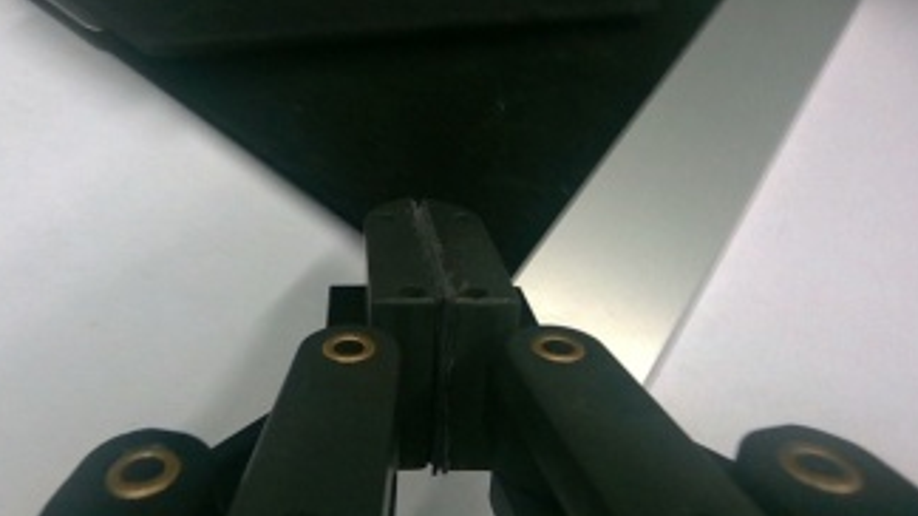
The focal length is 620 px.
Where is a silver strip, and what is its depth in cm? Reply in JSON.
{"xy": [687, 182], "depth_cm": 13.8}
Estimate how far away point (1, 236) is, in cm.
11.3
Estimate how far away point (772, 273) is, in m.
0.129
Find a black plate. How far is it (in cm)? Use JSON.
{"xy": [403, 111], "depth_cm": 12.1}
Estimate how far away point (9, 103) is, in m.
0.127
